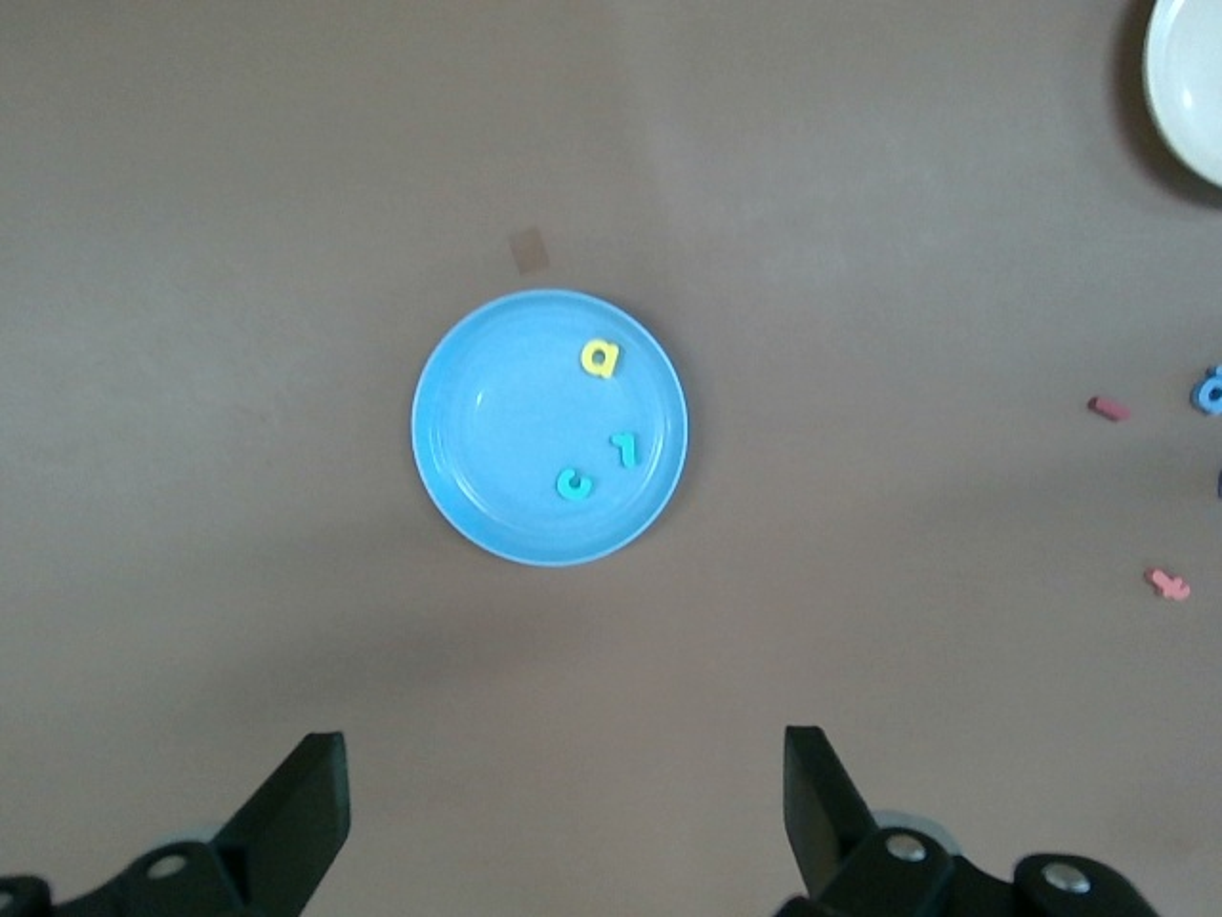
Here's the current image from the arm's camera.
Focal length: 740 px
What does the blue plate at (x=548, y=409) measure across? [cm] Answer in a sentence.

My estimate is 19.5 cm.

